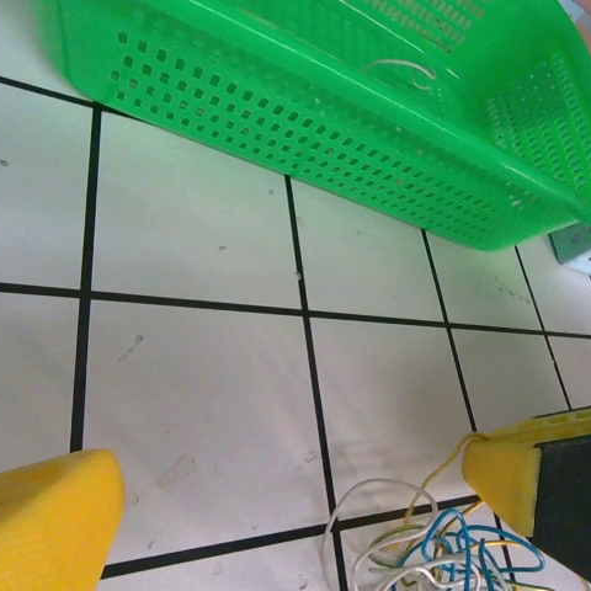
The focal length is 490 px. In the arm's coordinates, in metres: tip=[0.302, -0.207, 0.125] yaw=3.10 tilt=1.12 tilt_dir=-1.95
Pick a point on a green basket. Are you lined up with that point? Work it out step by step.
Green basket: pixel (482, 150)
Going straight down, the gripper lands at: (181, 532)
Offset right in the picture: about 0.073 m
Offset up in the picture: about 0.148 m
Picture right, in the arm's axes = (cos(yaw), sin(yaw)) = (cos(3.10), sin(3.10)) = (-0.999, 0.042)
Picture up, in the arm's axes = (-sin(yaw), cos(yaw)) = (-0.042, -0.999)
Move = offset right * picture right + offset up * picture up = 0.073 * (-0.999, 0.042) + 0.148 * (-0.042, -0.999) = (-0.079, -0.145) m
Target = tip + move = (0.302, -0.207) + (-0.079, -0.145) = (0.223, -0.352) m
Distance to move = sqrt((-0.079)^2 + (-0.145)^2) = 0.165 m
Lined up (within 0.02 m)? 0.165 >= 0.02, so no
